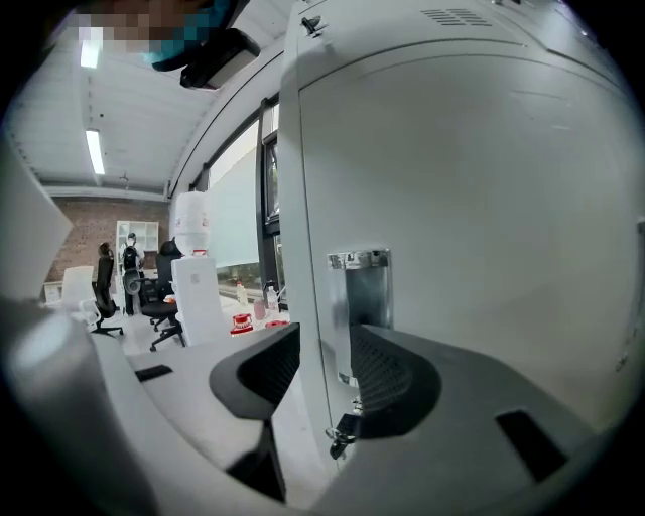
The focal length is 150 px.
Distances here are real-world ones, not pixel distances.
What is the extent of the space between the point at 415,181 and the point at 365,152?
37 millimetres

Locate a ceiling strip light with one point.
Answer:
[96,151]

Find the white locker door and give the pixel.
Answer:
[484,202]

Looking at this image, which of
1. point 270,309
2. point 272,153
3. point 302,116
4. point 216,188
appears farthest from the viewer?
point 216,188

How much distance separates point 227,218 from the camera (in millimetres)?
1604

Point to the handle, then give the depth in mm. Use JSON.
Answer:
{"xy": [363, 292], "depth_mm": 91}

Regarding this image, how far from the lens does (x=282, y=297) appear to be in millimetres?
1161

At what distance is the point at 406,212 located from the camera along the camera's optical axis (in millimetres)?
77

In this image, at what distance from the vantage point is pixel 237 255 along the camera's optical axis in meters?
1.50

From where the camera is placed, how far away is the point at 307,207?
0.361 ft

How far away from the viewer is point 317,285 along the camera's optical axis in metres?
0.11

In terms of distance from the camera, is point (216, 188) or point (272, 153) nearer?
point (272, 153)

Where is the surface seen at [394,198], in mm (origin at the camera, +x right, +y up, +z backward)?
(40, 31, -80)

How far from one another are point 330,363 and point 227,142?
273.4 cm

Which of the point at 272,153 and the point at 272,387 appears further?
the point at 272,153

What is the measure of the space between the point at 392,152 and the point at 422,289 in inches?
3.24

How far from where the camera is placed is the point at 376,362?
7.4 centimetres

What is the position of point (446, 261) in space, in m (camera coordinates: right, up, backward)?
(0.064, -0.005, -0.068)

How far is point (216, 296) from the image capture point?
35.35 inches

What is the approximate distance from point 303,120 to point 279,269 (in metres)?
1.19
